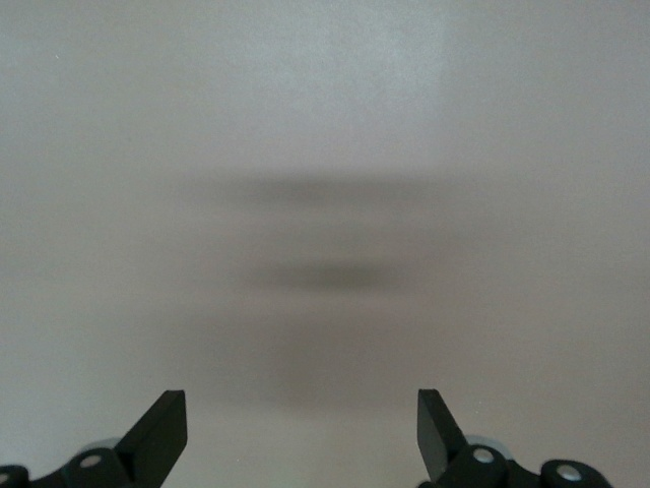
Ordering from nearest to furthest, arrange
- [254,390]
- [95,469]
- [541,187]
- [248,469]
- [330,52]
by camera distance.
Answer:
[95,469], [330,52], [541,187], [254,390], [248,469]

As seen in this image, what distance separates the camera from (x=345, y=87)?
39.0cm

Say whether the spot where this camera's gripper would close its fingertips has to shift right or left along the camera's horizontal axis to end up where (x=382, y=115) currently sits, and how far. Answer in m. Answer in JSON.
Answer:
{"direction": "right", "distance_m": 0.065}

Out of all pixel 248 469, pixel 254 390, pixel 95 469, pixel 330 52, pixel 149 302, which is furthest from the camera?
pixel 248 469

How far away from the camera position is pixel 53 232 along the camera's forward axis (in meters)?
0.450

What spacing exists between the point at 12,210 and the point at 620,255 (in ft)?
2.246

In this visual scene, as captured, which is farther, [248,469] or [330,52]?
[248,469]

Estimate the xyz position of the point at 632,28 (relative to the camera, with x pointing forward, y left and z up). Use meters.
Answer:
(0.364, -0.282, 0.203)

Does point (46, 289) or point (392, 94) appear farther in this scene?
point (46, 289)

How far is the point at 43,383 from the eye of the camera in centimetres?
52.0

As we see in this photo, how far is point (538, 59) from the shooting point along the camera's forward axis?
374 millimetres

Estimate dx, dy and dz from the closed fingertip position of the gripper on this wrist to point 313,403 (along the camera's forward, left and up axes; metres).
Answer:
(0.347, 0.009, -0.139)

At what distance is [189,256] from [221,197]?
82 mm

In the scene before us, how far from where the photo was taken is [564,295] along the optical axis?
17.72 inches

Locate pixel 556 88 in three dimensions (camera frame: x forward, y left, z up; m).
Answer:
(0.382, -0.223, 0.156)

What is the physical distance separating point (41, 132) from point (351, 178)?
0.334 meters

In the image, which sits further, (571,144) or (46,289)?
(46,289)

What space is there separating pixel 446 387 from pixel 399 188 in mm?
262

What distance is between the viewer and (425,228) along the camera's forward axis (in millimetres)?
431

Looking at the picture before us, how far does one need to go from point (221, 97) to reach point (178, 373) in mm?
343

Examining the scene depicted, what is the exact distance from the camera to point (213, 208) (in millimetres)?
434

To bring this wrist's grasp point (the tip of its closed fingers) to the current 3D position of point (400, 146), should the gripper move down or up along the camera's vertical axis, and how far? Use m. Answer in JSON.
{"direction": "up", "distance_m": 0.167}

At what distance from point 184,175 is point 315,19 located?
0.674ft

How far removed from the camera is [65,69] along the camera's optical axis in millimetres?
394

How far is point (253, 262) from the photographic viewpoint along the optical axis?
452 mm

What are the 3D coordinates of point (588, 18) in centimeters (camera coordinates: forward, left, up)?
(36.3, -24.2, 21.3)

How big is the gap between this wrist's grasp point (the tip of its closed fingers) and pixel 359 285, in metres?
0.296
